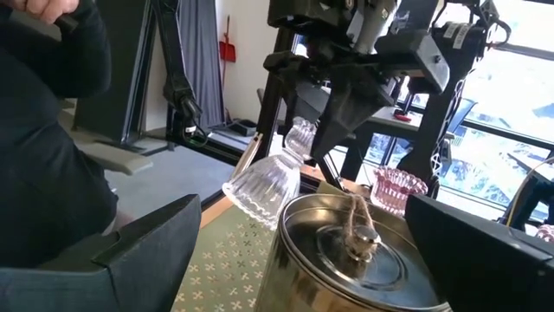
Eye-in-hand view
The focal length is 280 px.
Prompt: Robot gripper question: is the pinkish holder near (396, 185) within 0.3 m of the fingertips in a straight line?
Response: Yes.

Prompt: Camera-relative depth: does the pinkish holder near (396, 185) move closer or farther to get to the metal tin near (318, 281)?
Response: Closer.

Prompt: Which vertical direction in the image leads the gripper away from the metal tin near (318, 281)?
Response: Up.

